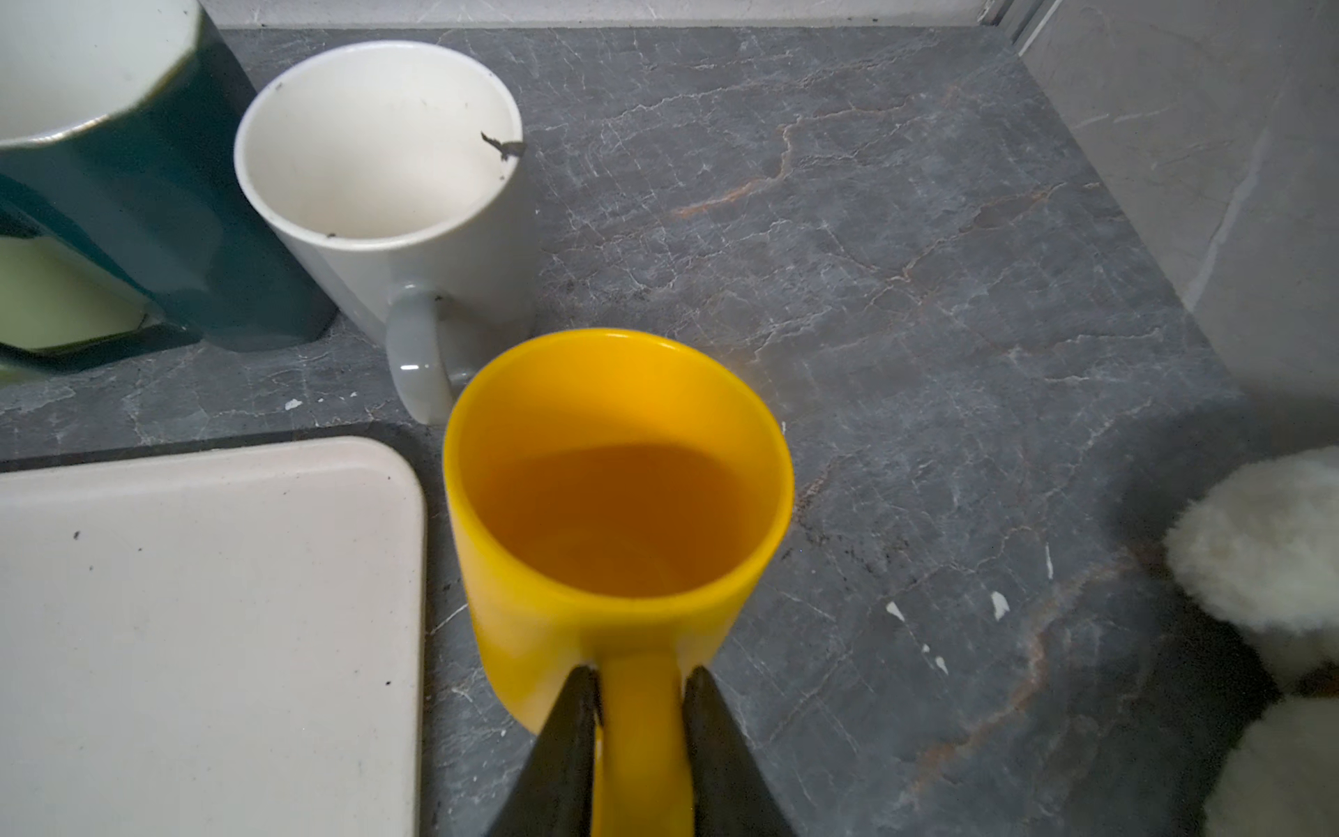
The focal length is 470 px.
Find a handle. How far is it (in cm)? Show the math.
Pixel: (644, 789)
Opposite edges: (602, 745), (685, 745)
Span in the image = 685 - 602 = 83 px
Physical span: about 1.3 cm
Distance from the camera = focal length * physical span / span in the image = 470 * 1.3 / 83 = 7.4 cm
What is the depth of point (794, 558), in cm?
20.6
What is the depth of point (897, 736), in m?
0.183
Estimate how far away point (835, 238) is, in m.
0.279
